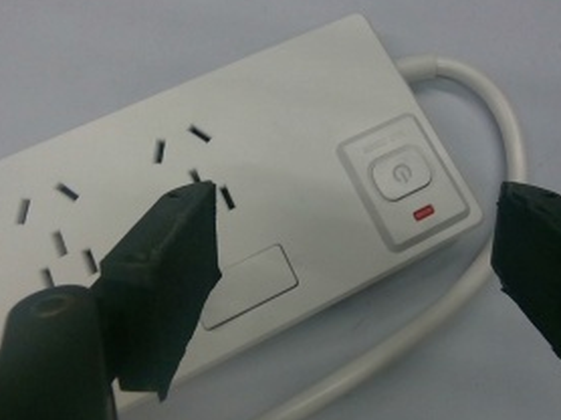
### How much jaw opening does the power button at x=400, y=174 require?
approx. 17 millimeters

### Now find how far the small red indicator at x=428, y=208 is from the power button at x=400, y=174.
approx. 13 millimeters

